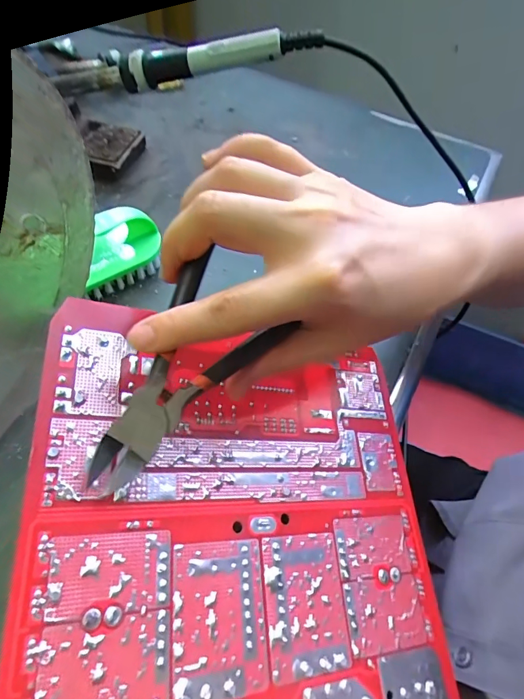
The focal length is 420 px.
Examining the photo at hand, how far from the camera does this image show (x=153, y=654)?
0.497ft

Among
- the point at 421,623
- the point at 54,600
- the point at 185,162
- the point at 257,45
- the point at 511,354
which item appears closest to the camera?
the point at 54,600

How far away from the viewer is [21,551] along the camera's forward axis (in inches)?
5.78

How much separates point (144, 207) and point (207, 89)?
7.97 inches

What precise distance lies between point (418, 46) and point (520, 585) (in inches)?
15.11

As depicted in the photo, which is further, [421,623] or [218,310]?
[421,623]

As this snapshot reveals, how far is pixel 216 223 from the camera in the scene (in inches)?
6.19

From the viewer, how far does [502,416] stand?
3.466 feet

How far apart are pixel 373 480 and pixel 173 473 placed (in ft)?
0.360

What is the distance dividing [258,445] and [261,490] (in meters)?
0.021

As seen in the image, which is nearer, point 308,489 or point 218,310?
point 218,310

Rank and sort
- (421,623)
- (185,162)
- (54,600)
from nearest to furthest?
(54,600) < (421,623) < (185,162)

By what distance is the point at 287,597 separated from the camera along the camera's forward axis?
0.182m

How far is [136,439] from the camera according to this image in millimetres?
162

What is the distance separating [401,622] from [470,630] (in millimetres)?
98

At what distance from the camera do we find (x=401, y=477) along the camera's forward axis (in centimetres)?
23.5

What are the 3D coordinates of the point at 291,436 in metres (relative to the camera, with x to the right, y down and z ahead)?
(0.015, 0.045, 0.216)

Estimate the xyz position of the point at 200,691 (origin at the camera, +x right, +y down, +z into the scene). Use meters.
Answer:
(-0.022, 0.124, 0.153)

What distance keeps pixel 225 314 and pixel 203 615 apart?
118 mm

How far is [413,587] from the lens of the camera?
210mm

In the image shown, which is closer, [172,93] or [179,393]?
[179,393]

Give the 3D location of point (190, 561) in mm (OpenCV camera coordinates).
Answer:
(-29, 86, 171)

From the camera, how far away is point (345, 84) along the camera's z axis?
40.7cm
